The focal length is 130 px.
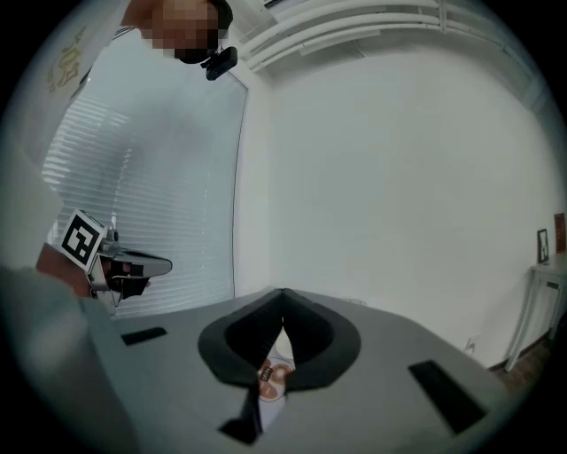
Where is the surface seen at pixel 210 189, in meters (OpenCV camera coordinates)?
(-0.362, -0.175, 0.595)

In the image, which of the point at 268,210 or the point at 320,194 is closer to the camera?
the point at 320,194

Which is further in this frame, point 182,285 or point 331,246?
point 331,246

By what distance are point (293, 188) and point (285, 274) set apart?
54.5 cm

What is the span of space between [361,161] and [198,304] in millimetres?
1064

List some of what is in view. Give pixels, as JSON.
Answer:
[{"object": "tray", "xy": [268, 377]}]

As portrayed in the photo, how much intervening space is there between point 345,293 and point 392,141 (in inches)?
33.36

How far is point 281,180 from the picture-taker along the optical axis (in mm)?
887

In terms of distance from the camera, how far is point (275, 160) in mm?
936

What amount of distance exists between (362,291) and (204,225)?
821 mm

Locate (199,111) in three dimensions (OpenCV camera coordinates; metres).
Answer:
(-0.452, -0.607, 0.513)

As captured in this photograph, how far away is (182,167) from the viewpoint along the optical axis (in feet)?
1.554

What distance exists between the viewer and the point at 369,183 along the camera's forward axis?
594mm

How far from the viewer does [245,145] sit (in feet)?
2.566

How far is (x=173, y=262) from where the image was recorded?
431 mm

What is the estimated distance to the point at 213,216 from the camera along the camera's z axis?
605 millimetres

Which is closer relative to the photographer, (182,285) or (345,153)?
(182,285)

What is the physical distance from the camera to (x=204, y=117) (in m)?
0.541
